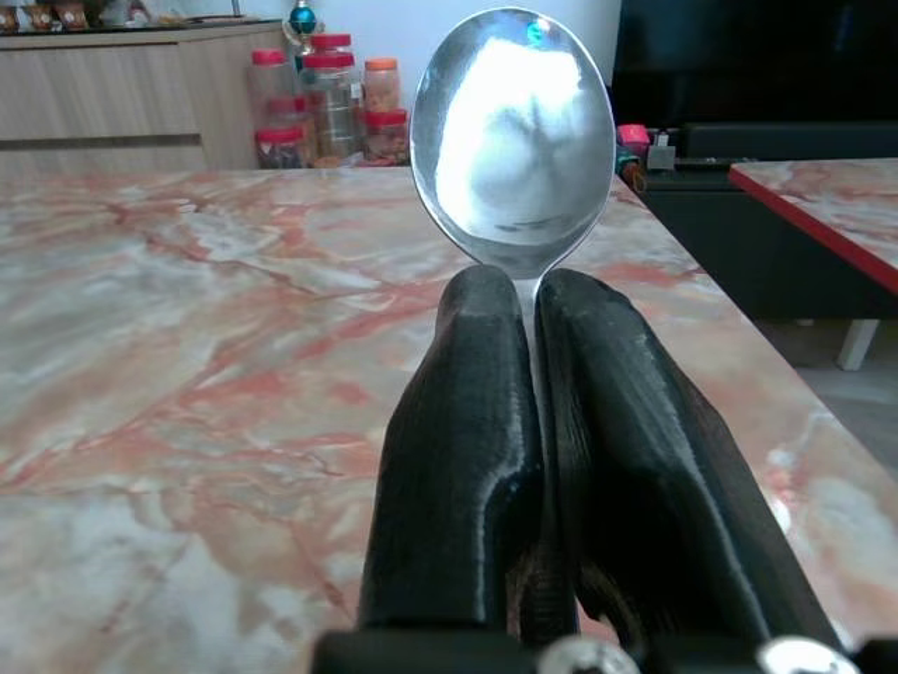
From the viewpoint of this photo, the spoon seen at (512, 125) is 4.5 inches away.
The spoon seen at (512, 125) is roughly 1.8 inches across.
